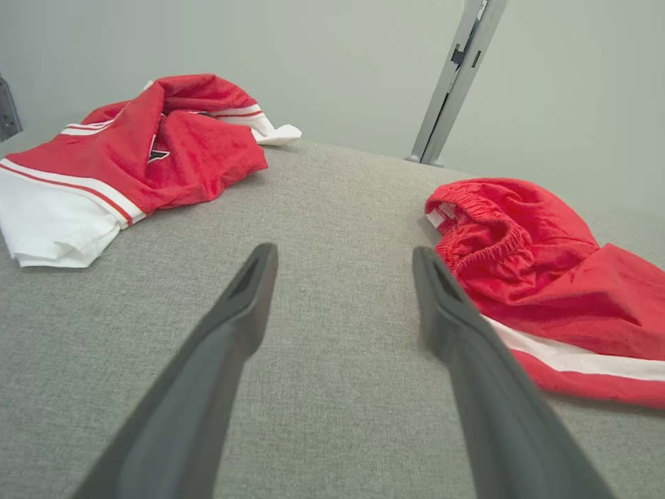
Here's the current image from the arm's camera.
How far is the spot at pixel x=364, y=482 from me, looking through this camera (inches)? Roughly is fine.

7 inches

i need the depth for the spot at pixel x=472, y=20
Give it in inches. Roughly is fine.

26 inches

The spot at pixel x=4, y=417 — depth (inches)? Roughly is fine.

6 inches

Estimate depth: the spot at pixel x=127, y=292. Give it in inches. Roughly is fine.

9 inches

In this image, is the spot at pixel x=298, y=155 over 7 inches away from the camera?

yes

